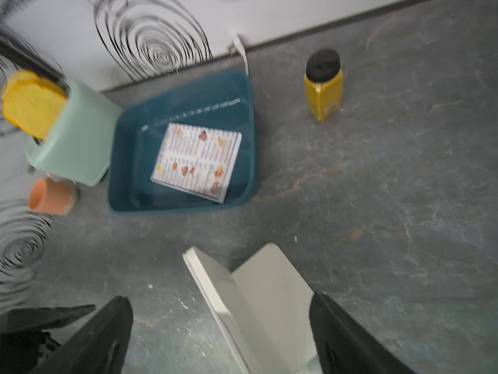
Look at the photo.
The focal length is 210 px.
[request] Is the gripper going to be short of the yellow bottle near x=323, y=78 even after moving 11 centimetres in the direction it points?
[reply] yes
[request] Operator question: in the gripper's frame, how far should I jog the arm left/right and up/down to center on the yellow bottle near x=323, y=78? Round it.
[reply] right: 6 inches, up: 3 inches
